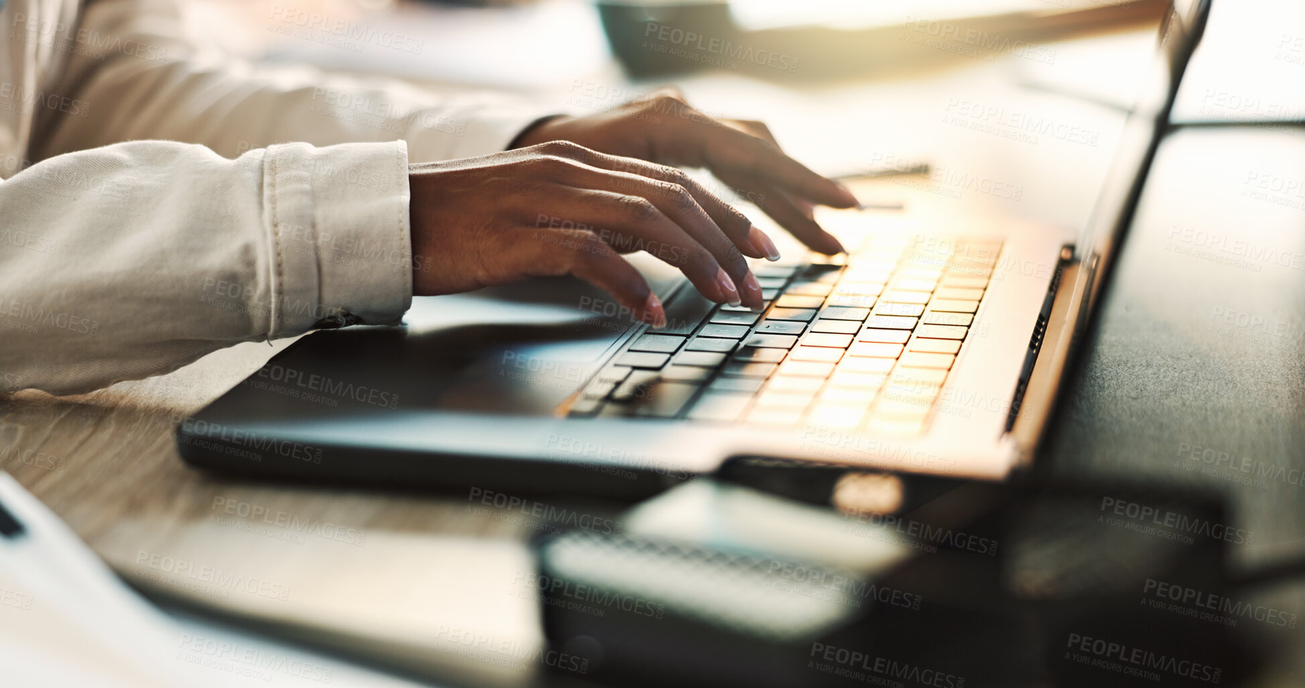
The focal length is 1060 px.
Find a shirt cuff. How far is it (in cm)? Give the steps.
Location: (337, 235)
Edges: (334, 324), (342, 144)
Span in pixels = √((342 − 334)² + (324 − 144)²) = 180 px
True span ≈ 7.6 cm
Depth = focal length × true span ÷ span in pixels = 1060 × 7.6 ÷ 180 = 44.8 cm
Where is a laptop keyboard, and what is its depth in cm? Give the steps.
Location: (810, 345)
Edges: (566, 404), (982, 298)
Span in pixels = √((982 − 566)² + (404 − 298)²) = 429 px
True span ≈ 17.8 cm
Depth = focal length × true span ÷ span in pixels = 1060 × 17.8 ÷ 429 = 44.0 cm
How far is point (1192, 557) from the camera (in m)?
0.348
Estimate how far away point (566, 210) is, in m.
0.497
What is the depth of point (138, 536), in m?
0.362
